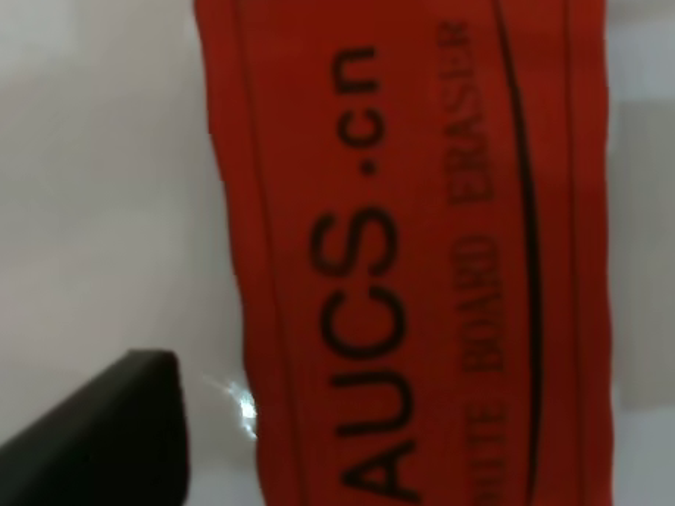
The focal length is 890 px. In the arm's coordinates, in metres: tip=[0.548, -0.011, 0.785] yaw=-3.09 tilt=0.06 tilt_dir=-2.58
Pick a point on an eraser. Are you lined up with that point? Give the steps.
Eraser: pixel (402, 218)
Where the gripper would land: (483, 346)
Gap right in the image ≈ -0.012 m
Gap up in the image ≈ 0.020 m
Image right, in the arm's axes = (cos(yaw), sin(yaw)) = (cos(-3.09), sin(-3.09)) = (-0.999, -0.052)
Image up, in the arm's axes = (-sin(yaw), cos(yaw)) = (0.052, -0.999)
Move = gap right × image right + gap up × image up = -0.012 × (-0.999, -0.052) + 0.020 × (0.052, -0.999) = (0.013, -0.019) m
Goal = tip + move = (0.548, -0.011) + (0.013, -0.019) = (0.561, -0.030) m
Length of the move = √(0.013² + (-0.019)²) = 0.023 m
Lined up (within 0.02 m)? 0.023 ≥ 0.02, so no
